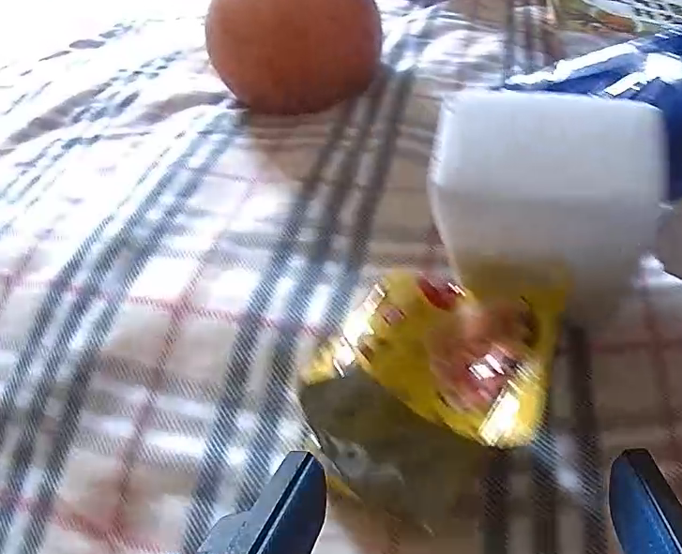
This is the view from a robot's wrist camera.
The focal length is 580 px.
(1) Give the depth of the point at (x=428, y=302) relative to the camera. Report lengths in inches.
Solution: 5.3
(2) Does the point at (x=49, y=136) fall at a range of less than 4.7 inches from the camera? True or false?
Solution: False.
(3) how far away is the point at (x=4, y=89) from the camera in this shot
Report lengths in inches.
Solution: 13.9
